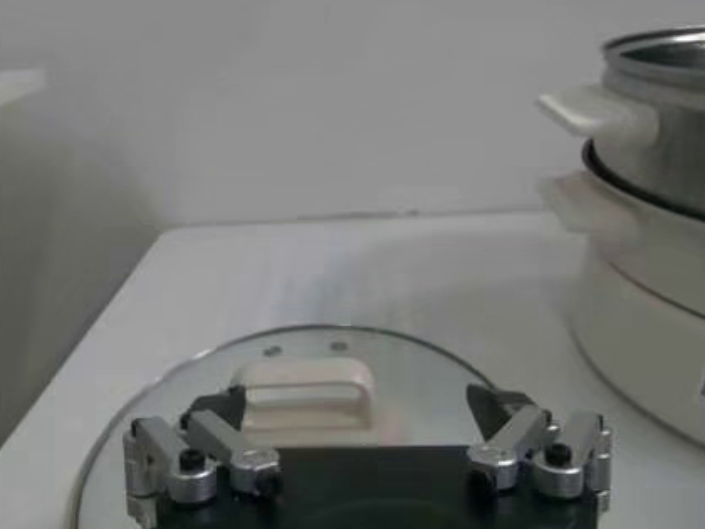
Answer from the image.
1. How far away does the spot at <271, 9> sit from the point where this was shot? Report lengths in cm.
58.6
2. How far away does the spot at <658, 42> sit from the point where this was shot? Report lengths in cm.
42.6
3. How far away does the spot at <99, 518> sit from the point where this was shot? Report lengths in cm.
31.7
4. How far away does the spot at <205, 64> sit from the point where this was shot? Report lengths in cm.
61.0
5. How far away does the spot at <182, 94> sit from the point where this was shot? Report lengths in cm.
62.5
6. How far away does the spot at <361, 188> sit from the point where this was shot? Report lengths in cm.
67.9
